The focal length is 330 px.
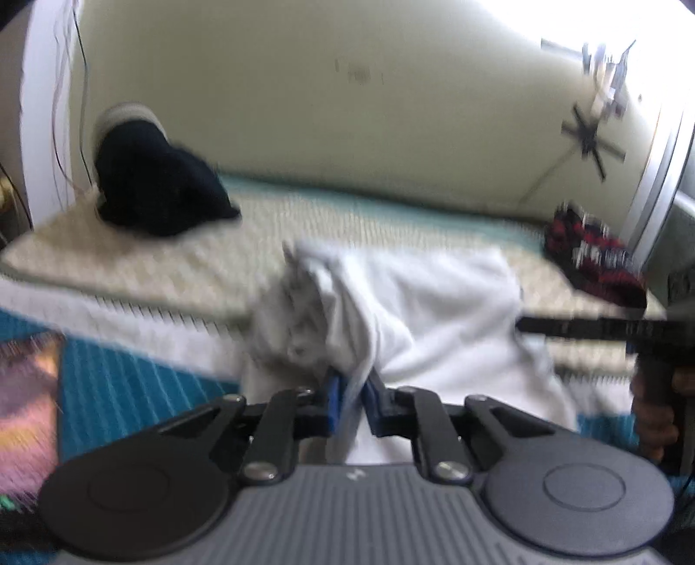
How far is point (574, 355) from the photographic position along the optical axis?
0.30 m

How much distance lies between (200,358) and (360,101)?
0.52 meters

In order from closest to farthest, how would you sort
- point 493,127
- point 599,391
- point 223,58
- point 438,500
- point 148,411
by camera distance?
point 438,500 < point 148,411 < point 599,391 < point 223,58 < point 493,127

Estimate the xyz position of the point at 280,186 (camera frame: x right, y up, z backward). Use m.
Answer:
(-0.121, 0.210, -0.536)

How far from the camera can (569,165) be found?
583 millimetres

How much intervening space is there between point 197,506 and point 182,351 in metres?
0.19

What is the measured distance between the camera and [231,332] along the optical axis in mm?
239

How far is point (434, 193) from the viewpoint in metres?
0.61

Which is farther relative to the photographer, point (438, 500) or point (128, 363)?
point (128, 363)

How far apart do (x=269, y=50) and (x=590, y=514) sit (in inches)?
26.69

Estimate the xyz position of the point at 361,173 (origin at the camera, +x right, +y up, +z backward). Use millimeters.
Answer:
(23, 260, -601)

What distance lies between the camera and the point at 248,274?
1.002ft

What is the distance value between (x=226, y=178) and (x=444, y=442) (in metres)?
0.59

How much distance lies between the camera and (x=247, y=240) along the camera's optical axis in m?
0.36

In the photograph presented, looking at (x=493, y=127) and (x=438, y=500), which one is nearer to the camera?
(x=438, y=500)

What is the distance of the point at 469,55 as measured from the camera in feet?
1.47

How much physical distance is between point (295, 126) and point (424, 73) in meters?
0.26

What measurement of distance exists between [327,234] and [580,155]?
25.38 inches

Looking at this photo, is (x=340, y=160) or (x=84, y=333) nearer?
(x=84, y=333)

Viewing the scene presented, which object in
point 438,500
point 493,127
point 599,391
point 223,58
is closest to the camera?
point 438,500

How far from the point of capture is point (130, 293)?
246mm

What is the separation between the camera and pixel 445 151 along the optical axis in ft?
1.89

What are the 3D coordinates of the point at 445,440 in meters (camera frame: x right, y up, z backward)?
(0.023, -0.033, -0.072)
